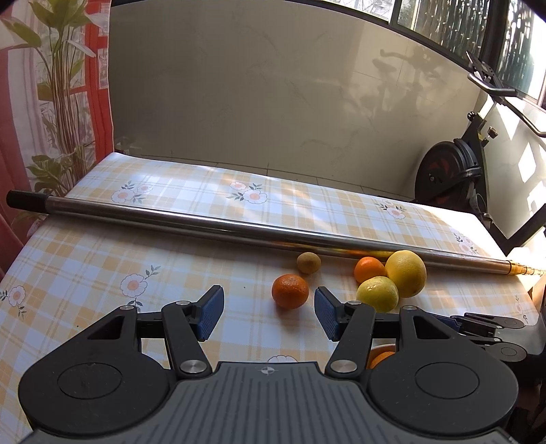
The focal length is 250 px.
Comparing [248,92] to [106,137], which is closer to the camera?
[106,137]

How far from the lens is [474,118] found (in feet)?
2.76

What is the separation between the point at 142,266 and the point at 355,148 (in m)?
1.38

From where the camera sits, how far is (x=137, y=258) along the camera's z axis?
274 mm

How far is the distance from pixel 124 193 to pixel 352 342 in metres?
0.40

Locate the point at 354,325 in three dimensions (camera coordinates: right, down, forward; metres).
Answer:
(0.030, 0.034, 0.083)

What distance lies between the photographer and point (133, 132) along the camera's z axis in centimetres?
131.2

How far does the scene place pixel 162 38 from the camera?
0.97 m

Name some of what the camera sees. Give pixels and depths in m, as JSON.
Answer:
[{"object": "exercise bike", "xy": [454, 170], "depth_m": 0.996}, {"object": "long metal pole", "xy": [204, 225], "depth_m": 0.304}, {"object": "small mandarin", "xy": [290, 291], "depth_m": 0.245}]

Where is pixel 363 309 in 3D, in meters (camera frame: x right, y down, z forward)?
(0.039, 0.032, 0.096)

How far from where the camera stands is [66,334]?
18.1 cm

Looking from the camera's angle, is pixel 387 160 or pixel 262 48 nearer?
pixel 262 48

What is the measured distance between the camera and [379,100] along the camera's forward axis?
117.7cm

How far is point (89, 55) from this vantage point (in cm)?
49.7

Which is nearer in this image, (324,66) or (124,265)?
(124,265)

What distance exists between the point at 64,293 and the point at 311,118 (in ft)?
4.41

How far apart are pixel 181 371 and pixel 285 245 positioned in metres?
0.26

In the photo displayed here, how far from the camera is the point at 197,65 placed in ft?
3.57
